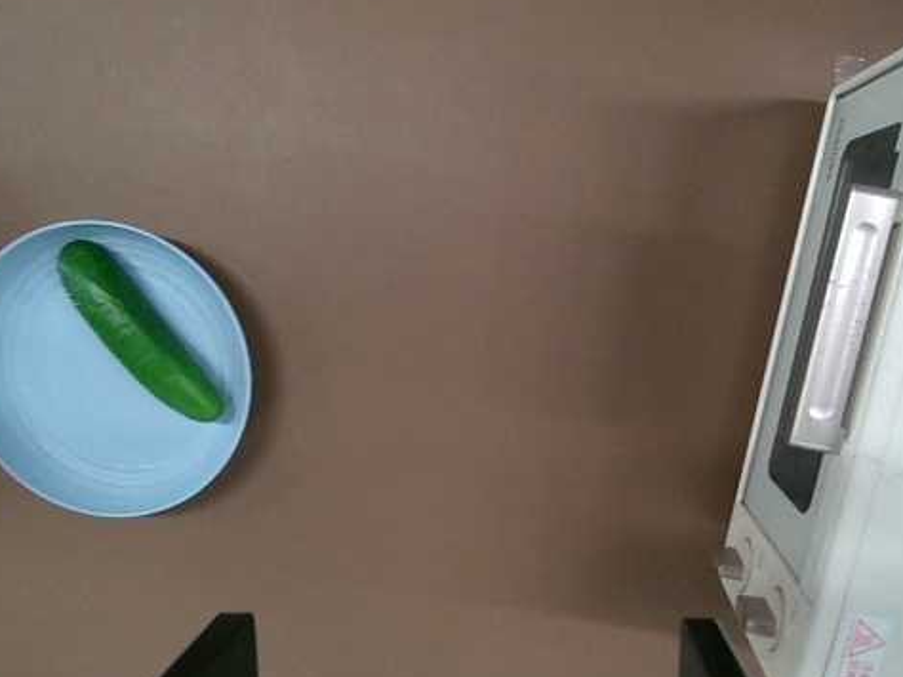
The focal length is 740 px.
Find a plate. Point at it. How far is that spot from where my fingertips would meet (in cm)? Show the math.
Where the fingertips would meet: at (482, 619), depth ≈ 15.5 cm
Plate: at (56, 409), depth ≈ 57.1 cm
Ahead = object depth - fingertip depth = 57.1 - 15.5 = 41.6 cm
Right of the fingertips ≈ -36.1 cm
Down from the fingertips ≈ -2.1 cm
Straight-line distance = √(ahead² + right² + down²) = √(41.6² + (-36.1)² + (-2.1)²) = 55.1 cm
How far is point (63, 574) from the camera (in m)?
0.603
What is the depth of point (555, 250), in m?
0.551
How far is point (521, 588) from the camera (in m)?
0.598
